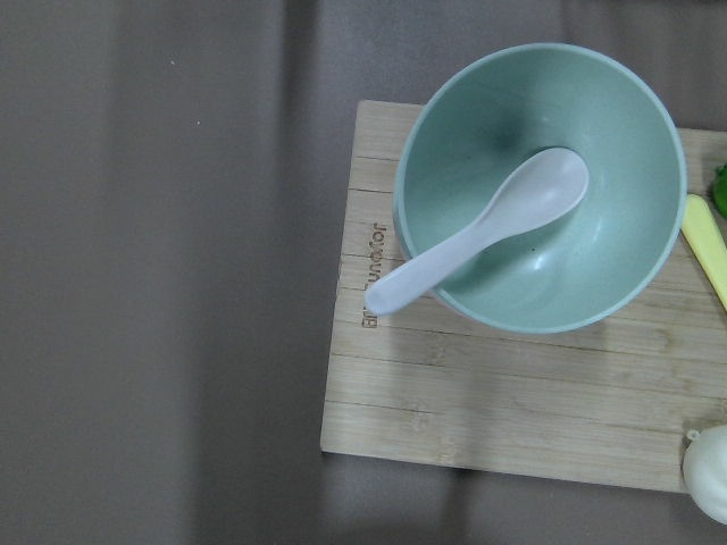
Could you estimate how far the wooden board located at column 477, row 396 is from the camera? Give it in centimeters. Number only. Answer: 34.7
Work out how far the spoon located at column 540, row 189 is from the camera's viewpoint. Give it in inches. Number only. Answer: 11.3
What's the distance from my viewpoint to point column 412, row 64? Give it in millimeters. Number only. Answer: 372
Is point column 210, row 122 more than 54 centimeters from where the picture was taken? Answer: no
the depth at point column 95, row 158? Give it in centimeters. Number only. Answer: 37.7
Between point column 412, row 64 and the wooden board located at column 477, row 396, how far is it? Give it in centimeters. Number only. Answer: 23.5
